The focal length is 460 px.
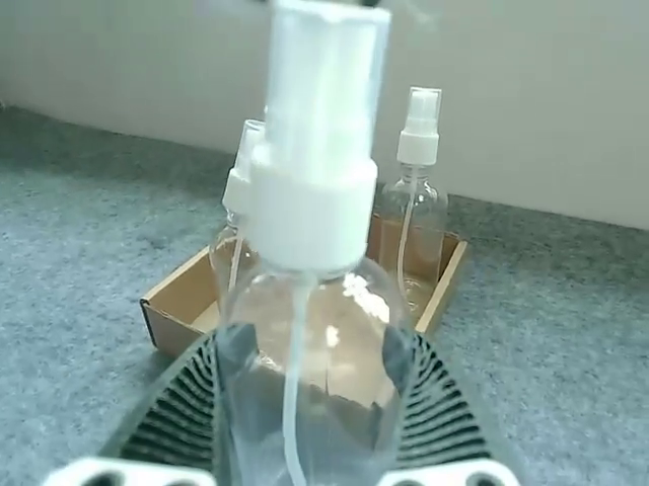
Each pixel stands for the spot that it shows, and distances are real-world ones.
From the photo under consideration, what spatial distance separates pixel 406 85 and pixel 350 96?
0.36 metres

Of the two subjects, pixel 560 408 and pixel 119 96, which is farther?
pixel 119 96

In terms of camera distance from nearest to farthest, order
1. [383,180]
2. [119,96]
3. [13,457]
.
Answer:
[13,457]
[383,180]
[119,96]

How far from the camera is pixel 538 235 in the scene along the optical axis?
1.290 feet

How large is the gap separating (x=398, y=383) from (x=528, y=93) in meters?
0.35

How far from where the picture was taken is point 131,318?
310 mm

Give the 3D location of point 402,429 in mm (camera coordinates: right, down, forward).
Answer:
(13, 36, 89)

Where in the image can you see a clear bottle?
[340,314]

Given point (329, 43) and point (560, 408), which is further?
point (560, 408)

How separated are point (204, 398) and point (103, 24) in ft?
1.79

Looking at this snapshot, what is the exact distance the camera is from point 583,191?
0.41m

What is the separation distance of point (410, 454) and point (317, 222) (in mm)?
46

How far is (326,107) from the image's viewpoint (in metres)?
0.08

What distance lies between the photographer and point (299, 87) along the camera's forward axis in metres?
0.08

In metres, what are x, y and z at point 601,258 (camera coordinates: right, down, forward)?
(0.213, 0.012, 0.367)

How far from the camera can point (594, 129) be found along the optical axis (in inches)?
14.82

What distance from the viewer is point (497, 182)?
43.0 centimetres

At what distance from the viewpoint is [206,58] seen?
0.48m
